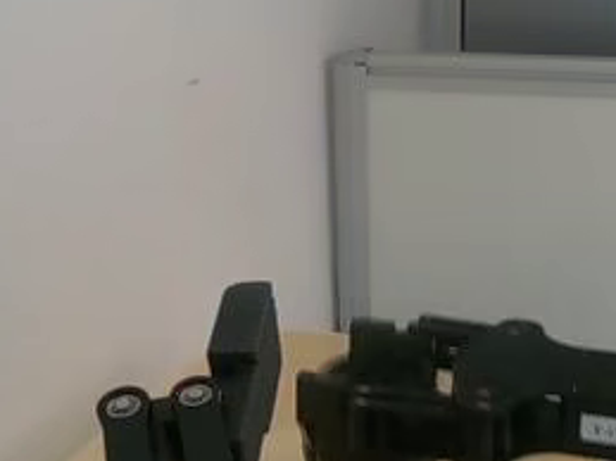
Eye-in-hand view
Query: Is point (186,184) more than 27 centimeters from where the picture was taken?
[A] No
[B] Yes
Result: [B] Yes
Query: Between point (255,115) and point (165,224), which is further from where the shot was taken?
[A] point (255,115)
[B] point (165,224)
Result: [A] point (255,115)
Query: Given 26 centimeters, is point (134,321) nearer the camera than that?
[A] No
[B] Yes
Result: [A] No
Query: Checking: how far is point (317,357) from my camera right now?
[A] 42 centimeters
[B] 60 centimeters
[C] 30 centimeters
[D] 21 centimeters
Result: [B] 60 centimeters
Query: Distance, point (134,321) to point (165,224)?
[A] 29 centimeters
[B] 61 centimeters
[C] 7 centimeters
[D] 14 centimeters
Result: [C] 7 centimeters
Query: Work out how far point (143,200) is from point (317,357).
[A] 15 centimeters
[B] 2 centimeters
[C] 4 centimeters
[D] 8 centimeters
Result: [A] 15 centimeters
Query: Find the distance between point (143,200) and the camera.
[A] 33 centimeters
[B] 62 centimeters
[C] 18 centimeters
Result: [B] 62 centimeters
